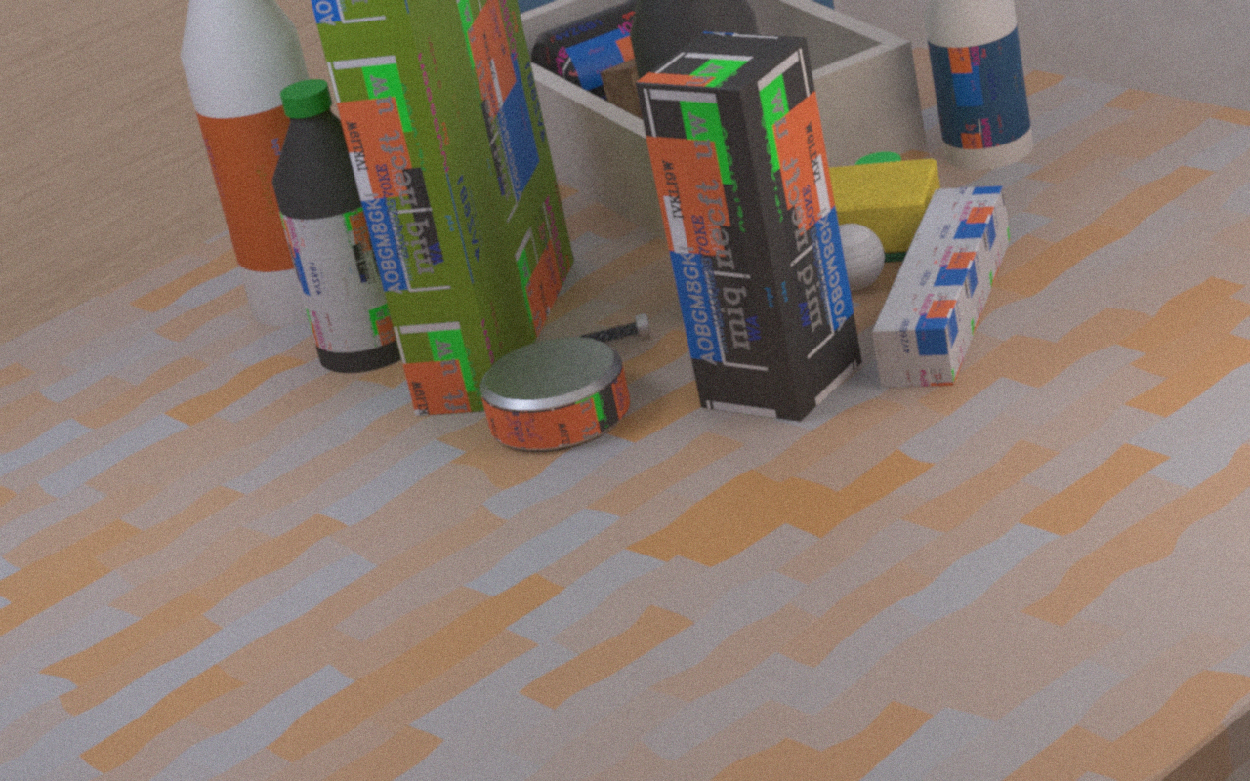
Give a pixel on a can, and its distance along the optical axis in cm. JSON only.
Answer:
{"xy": [555, 394], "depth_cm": 171.6}

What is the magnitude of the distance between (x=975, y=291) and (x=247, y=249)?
1.596 feet

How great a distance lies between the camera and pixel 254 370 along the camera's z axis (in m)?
1.91

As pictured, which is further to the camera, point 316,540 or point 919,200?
point 919,200

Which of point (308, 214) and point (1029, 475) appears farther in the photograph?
point (308, 214)

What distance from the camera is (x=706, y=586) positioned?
61.59 inches

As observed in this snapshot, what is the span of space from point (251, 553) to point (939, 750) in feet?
1.55

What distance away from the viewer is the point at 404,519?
169.1 centimetres

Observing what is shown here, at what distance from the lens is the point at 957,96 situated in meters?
1.95

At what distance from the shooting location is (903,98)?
2.00 metres

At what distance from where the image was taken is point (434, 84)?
1.71 m

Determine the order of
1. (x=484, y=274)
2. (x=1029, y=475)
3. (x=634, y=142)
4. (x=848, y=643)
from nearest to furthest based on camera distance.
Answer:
(x=848, y=643) → (x=1029, y=475) → (x=484, y=274) → (x=634, y=142)

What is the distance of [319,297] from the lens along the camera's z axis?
1853mm

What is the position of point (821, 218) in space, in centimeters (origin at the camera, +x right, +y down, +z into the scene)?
(11.2, -9.8, 169.7)

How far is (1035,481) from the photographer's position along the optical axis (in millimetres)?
1595

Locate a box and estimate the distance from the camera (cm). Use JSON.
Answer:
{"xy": [941, 288], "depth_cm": 173.6}

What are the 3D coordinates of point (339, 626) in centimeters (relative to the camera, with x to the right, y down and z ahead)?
(-15.4, 12.7, 160.0)

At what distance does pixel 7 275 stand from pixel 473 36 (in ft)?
9.01

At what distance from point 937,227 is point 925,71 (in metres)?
0.35
